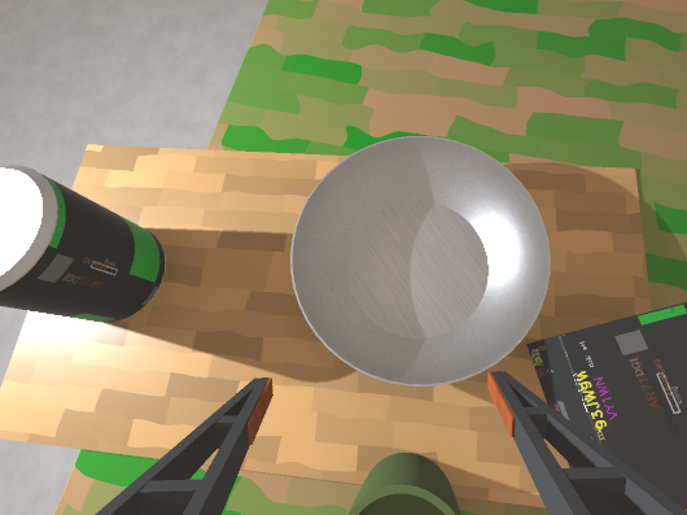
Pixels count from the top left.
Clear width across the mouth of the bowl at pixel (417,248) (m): 0.155
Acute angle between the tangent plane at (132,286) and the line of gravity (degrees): 0
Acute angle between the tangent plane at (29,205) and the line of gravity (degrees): 90
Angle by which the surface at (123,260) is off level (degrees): 90
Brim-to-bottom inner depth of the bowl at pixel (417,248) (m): 0.044
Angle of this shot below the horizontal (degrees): 72
